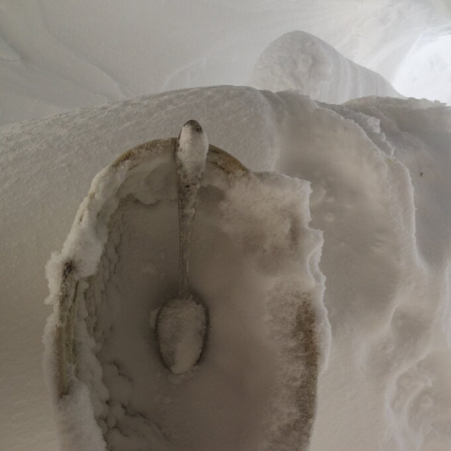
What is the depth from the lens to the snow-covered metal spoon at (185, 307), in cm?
48.2
